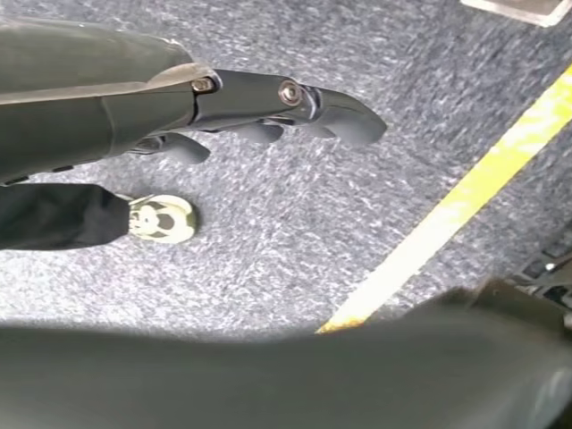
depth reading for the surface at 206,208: 13 inches.
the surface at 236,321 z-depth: 14 inches.
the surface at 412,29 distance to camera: 12 inches.
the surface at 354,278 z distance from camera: 14 inches.
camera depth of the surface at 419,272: 13 inches.
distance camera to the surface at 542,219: 13 inches.
